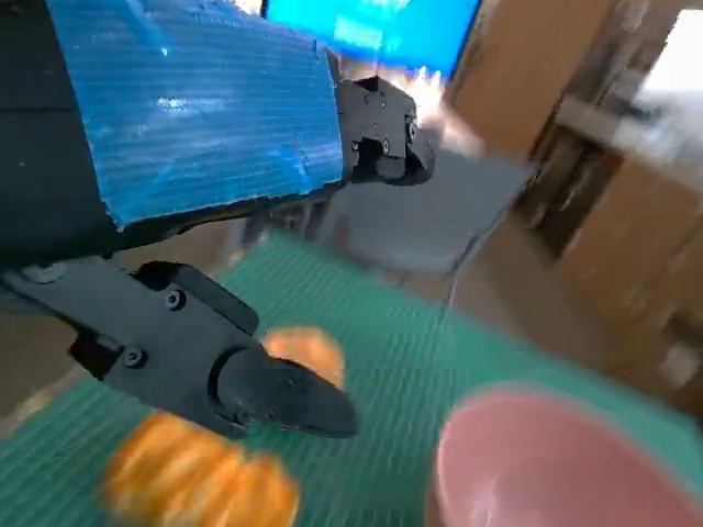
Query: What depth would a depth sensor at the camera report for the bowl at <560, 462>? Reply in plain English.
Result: The z-distance from the camera to the bowl at <560, 462> is 33.3 cm.
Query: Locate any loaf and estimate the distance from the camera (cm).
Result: <199, 483>, 22.5 cm
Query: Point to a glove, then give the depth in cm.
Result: This image doesn't seem to have a glove in it.
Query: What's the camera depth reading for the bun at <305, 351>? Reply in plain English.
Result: The bun at <305, 351> has a depth from the camera of 33.8 cm.
